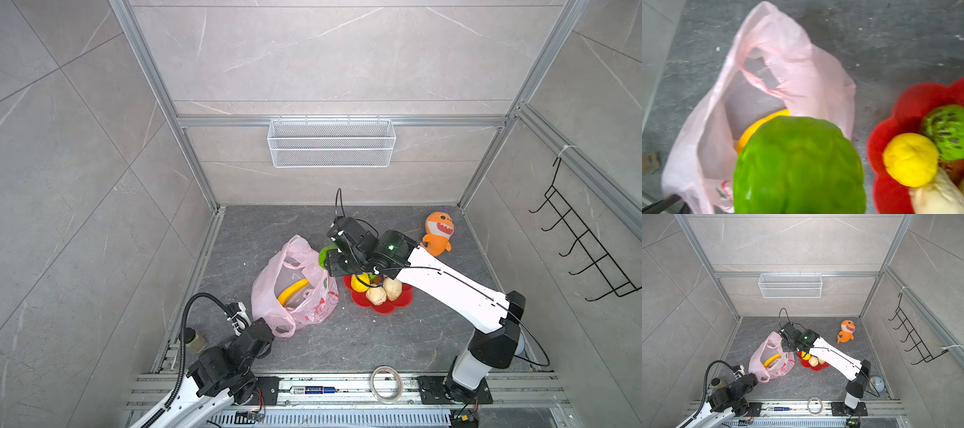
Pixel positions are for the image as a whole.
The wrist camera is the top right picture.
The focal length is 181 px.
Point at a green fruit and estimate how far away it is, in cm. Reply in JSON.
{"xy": [798, 182], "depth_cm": 6.8}
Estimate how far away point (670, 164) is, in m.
0.284
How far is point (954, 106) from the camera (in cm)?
25.4
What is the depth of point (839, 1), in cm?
37.9
